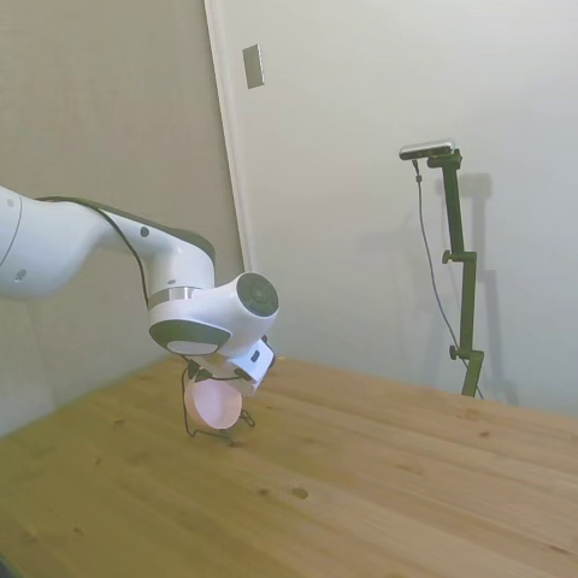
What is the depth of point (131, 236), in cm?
62.1
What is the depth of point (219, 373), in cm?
82.2
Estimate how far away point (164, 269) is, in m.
0.66
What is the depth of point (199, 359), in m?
0.82
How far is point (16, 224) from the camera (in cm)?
45.4
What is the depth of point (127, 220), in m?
0.61
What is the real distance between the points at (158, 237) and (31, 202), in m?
0.19
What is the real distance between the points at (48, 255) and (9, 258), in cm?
3.7
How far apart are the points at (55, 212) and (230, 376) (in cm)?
41.3
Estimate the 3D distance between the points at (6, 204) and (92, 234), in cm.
10.3
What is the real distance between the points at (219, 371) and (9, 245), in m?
0.44
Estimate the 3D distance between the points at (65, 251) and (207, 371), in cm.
41.5
